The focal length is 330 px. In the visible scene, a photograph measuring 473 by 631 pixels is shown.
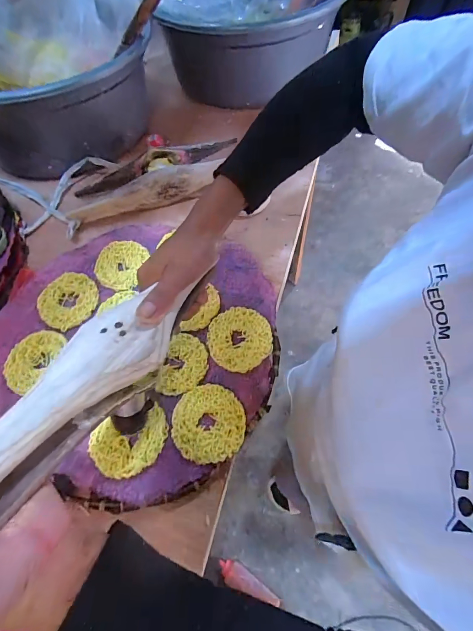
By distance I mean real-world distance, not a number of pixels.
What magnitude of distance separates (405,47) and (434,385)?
0.26 metres

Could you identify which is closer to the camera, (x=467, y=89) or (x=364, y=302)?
(x=467, y=89)

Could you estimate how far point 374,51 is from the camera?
0.26 meters

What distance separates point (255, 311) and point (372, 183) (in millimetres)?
1601

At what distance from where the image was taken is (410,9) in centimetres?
185.8

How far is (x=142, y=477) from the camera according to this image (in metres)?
0.35

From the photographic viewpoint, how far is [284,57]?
23.08 inches

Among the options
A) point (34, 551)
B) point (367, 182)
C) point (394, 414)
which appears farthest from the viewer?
point (367, 182)

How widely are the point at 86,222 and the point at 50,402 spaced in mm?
405

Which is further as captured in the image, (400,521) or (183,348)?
(183,348)

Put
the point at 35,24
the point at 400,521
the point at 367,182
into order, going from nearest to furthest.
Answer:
the point at 400,521, the point at 35,24, the point at 367,182

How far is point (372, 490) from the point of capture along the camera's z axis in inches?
10.39

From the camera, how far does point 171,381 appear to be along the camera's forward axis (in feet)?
1.30

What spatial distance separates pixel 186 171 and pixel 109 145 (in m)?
0.18

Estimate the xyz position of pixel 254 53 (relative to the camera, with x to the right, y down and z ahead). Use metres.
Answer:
(0.033, -0.483, 0.560)

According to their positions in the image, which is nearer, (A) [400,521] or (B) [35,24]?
(A) [400,521]

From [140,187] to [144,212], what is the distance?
0.172 feet

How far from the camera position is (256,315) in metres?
0.42

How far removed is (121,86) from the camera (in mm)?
505

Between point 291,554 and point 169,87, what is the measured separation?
1.34 m

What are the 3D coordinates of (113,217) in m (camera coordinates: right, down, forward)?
(-0.208, -0.167, 0.534)

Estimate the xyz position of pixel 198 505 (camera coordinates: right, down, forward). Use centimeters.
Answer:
(-4.0, 18.5, 34.9)

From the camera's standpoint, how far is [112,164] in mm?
572
